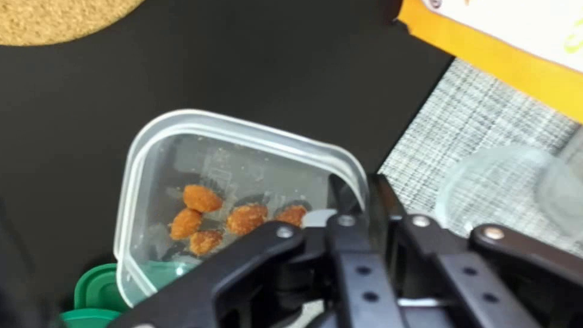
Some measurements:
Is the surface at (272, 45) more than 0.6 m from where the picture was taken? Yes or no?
No.

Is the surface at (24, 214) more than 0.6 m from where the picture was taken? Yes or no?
No.

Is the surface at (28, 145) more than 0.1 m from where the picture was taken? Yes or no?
Yes.

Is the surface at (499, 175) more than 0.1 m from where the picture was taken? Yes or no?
Yes.

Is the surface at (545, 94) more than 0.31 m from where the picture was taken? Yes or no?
No.

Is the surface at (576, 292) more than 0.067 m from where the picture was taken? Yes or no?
Yes.

